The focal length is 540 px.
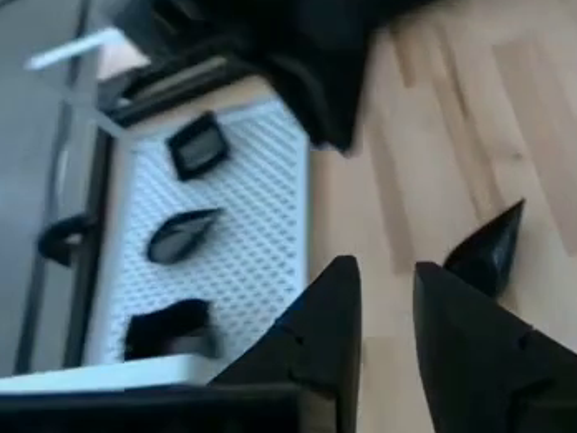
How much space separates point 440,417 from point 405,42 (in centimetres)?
50.1

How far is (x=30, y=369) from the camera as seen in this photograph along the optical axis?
182.9 centimetres

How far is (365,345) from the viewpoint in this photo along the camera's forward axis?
0.425 metres

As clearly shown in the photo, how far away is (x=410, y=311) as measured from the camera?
419 mm

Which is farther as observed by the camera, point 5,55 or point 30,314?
point 5,55

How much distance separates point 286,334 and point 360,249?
39.2 centimetres

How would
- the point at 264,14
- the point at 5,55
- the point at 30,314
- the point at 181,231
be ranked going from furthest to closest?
1. the point at 5,55
2. the point at 30,314
3. the point at 181,231
4. the point at 264,14

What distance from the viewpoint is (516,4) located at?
48.7 centimetres

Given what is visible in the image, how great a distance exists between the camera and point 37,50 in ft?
8.917

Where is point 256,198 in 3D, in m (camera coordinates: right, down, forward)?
(-0.030, -0.018, 0.532)

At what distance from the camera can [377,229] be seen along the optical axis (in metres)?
0.461

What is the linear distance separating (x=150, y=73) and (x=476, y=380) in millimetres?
668

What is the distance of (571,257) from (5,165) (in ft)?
8.170

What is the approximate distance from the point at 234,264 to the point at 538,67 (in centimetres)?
32.9

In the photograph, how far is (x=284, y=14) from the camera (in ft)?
0.817

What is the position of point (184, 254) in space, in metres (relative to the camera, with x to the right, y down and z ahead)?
(-0.101, 0.037, 0.545)

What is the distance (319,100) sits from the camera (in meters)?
0.276

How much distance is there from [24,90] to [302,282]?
2.560m

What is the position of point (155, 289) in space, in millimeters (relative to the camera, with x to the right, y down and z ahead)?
(-130, 71, 547)

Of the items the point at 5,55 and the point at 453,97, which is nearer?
the point at 453,97

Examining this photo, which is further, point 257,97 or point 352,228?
point 257,97

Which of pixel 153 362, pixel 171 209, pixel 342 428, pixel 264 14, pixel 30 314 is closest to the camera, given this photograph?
pixel 342 428

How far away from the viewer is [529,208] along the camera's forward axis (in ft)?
1.327
